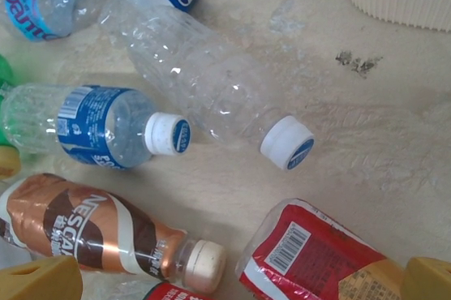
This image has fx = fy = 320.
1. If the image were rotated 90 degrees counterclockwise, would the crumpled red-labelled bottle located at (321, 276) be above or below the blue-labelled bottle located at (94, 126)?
Above.
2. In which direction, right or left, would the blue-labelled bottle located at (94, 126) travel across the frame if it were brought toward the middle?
Right.
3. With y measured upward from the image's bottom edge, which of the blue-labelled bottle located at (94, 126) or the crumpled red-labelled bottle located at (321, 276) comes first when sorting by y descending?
The blue-labelled bottle.
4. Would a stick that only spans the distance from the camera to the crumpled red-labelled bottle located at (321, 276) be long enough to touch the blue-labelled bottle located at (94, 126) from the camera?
No.
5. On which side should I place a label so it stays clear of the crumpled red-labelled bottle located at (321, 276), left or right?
Left.
